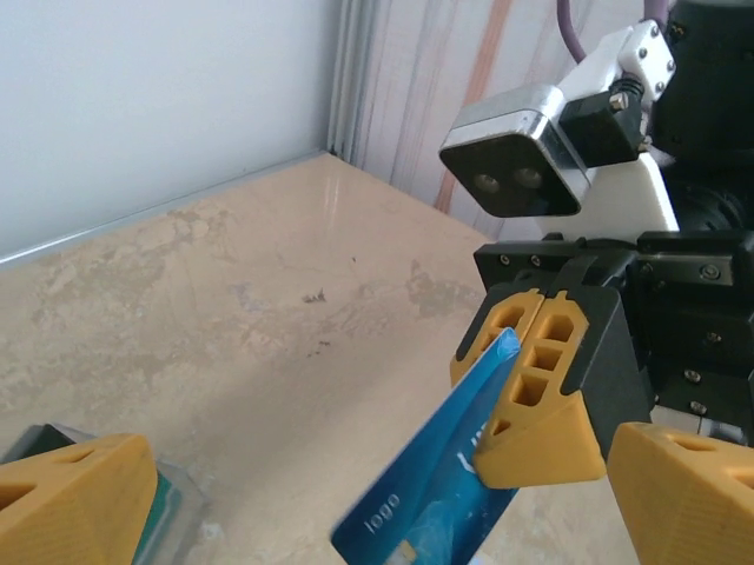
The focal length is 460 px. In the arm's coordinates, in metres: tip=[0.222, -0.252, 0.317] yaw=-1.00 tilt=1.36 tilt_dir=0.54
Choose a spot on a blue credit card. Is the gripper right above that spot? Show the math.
Blue credit card: pixel (428, 512)
Where the gripper would land: (351, 533)
Offset right in the picture ~ 0.024 m
Offset up in the picture ~ 0.011 m
Picture right, in the arm's axes = (cos(yaw), sin(yaw)) = (cos(-1.00), sin(-1.00)) = (0.540, -0.841)
Picture up, in the arm's axes = (-sin(yaw), cos(yaw)) = (0.841, 0.540)
Move = offset right * picture right + offset up * picture up = 0.024 * (0.540, -0.841) + 0.011 * (0.841, 0.540) = (0.022, -0.014) m
Goal = tip + move = (0.222, -0.252) + (0.022, -0.014) = (0.244, -0.266) m
Distance to move = sqrt(0.022**2 + (-0.014)**2) = 0.026 m
Lined up (within 0.02 m)? 0.026 >= 0.02, so no
